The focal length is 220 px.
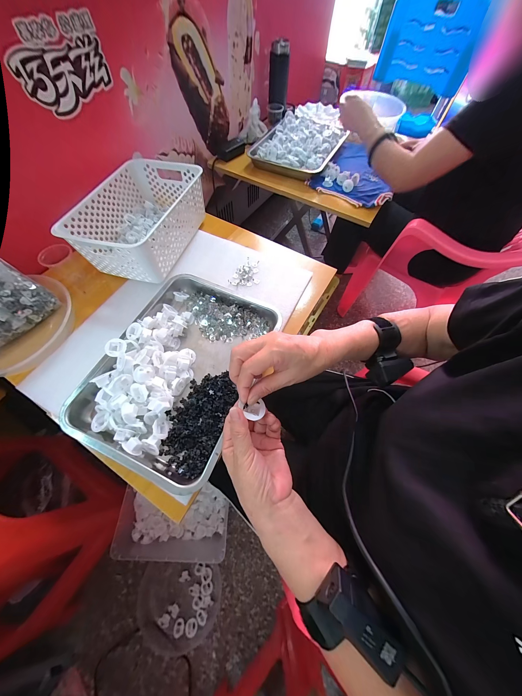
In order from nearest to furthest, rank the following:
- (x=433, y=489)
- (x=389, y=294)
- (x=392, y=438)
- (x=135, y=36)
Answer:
(x=433, y=489), (x=392, y=438), (x=135, y=36), (x=389, y=294)

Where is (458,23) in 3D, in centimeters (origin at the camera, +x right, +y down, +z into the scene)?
(58.7, -96.4, 65.1)

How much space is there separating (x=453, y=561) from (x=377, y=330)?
24.9 cm

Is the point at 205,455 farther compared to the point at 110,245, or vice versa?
the point at 110,245

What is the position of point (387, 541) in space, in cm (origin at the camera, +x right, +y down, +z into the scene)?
(10.9, 16.7, 18.9)

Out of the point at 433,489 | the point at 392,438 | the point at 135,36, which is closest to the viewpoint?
the point at 433,489

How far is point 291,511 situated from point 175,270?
529 mm

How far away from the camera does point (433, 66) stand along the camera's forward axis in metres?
0.750

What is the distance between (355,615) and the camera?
17.7 centimetres

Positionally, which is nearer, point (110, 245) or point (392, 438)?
point (392, 438)

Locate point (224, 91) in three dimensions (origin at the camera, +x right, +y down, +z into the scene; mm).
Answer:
(-109, -774, 660)

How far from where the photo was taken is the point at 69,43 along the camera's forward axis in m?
0.406

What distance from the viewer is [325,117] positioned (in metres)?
0.775

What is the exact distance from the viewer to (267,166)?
27.20 inches

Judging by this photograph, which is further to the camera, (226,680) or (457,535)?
(226,680)

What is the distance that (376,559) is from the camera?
18.8cm

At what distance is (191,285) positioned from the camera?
0.493 metres

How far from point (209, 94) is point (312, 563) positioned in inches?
41.60

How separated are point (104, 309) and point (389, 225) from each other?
99.4cm

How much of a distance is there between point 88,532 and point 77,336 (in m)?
0.497

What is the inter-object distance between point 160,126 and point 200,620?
55.43 inches

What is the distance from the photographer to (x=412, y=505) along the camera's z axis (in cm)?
19.0

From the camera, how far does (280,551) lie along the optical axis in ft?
0.739
